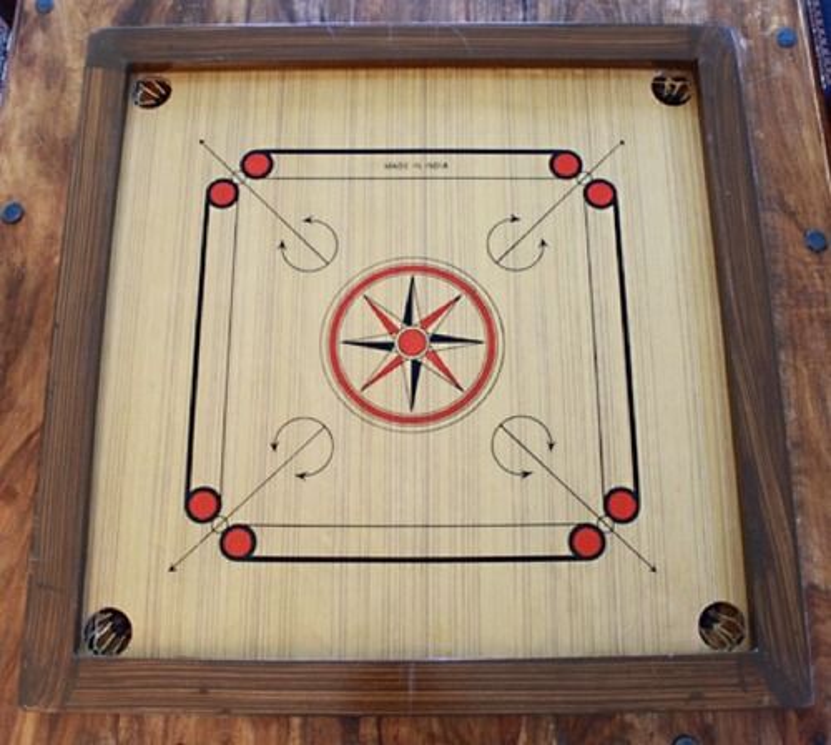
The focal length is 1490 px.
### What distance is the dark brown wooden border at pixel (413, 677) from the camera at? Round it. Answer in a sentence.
The distance from the camera to the dark brown wooden border at pixel (413, 677) is 131 cm.

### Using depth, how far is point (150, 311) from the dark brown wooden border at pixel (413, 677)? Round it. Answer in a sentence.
The estimated distance from the dark brown wooden border at pixel (413, 677) to point (150, 311) is 42 cm.

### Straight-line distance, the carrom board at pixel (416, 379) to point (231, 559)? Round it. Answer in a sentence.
The straight-line distance between the carrom board at pixel (416, 379) and point (231, 559) is 24 cm.

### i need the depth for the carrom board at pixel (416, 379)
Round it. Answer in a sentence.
The picture puts the carrom board at pixel (416, 379) at a depth of 141 cm.

